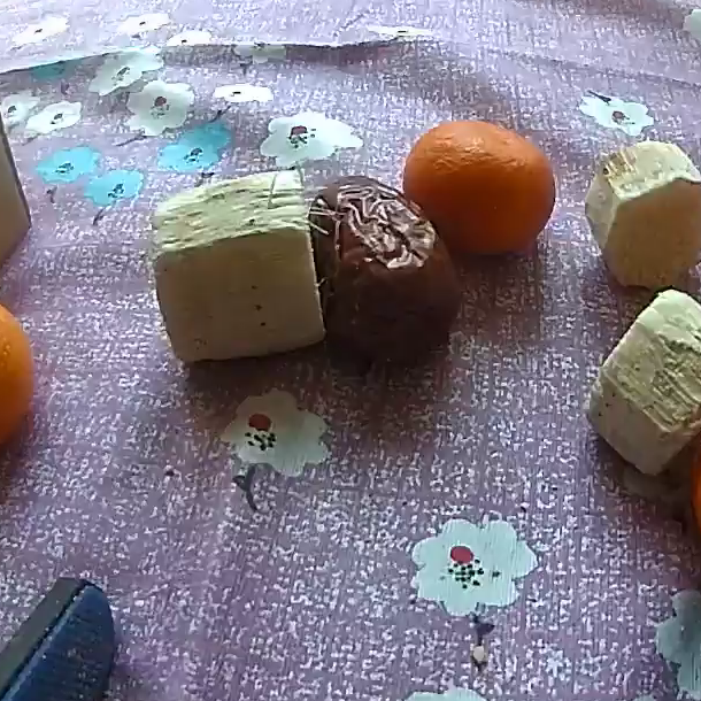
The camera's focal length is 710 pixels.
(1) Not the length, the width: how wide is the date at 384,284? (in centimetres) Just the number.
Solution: 2.5
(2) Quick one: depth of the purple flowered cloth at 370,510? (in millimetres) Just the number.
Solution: 124
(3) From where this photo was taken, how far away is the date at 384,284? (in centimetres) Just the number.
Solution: 12.9
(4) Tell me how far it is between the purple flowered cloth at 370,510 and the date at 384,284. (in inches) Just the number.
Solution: 1.6
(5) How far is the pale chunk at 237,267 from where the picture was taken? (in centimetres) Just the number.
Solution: 12.4
